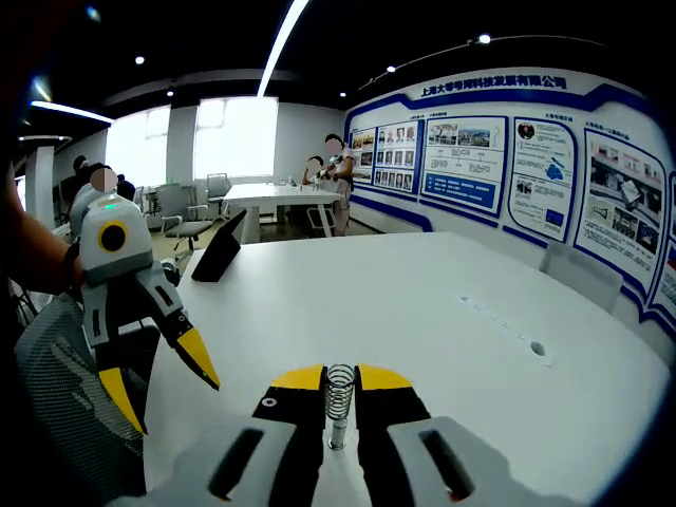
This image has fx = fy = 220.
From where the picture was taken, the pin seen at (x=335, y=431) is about 14.1 centimeters away.
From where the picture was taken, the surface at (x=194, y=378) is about 20.5 centimeters away.
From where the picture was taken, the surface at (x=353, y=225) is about 430.2 centimeters away.
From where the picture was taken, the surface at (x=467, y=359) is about 27.4 centimeters away.
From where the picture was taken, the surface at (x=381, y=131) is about 328.3 centimeters away.
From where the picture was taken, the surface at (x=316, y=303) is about 39.9 centimeters away.
